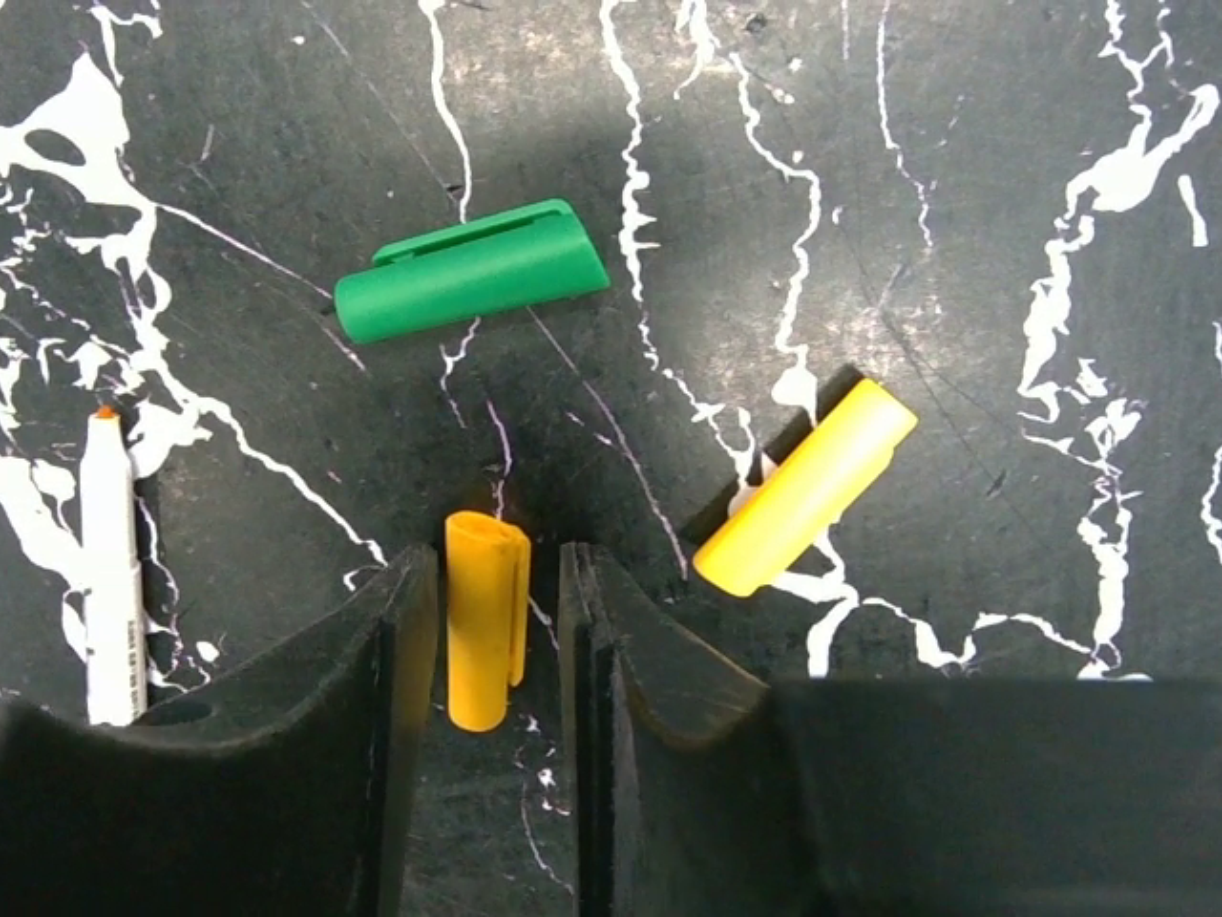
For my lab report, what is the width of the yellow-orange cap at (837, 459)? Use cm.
1.3 centimeters wide.
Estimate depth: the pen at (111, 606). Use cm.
The camera is 15.3 centimeters from the pen at (111, 606).
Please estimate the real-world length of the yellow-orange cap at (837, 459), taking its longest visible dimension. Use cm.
I'd say 4.2 centimeters.
